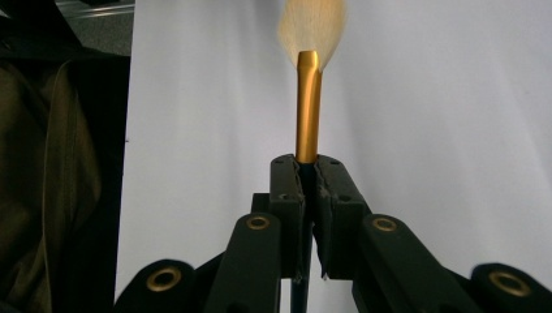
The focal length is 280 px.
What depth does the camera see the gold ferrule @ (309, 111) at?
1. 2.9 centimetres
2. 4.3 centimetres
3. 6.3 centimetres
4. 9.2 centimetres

4

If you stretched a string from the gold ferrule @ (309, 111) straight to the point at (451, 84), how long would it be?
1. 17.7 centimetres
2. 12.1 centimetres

1

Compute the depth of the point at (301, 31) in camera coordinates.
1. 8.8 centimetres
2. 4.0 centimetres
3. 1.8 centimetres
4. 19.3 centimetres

1

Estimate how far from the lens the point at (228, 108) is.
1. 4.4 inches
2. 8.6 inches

2

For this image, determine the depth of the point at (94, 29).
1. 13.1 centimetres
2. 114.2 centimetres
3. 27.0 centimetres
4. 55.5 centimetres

2

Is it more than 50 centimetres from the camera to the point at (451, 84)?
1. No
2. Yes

1

